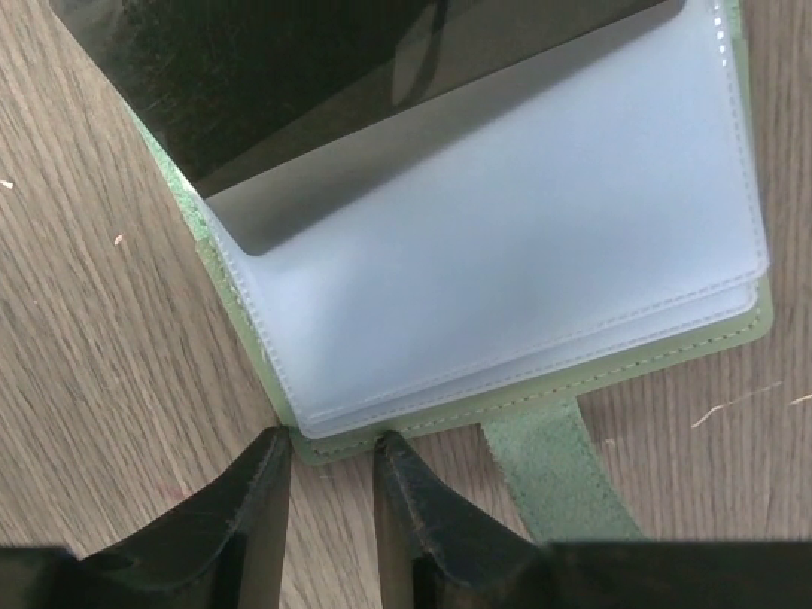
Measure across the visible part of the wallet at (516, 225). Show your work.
Real size: about 10.3 cm
Edge pixels: (222, 298), (754, 167)
Apparent size = sqrt((754 - 222)^2 + (298 - 167)^2) = 548 px
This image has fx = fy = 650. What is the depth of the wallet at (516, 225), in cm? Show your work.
Distance = focal length * real size / apparent size = 650 * 10.3 / 548 = 12.2 cm
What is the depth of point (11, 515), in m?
0.16
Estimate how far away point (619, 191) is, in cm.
11.5
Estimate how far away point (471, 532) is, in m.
0.09
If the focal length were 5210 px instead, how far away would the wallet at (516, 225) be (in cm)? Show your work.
Distance = focal length * real size / apparent size = 5210 * 10.3 / 548 = 97.9 cm
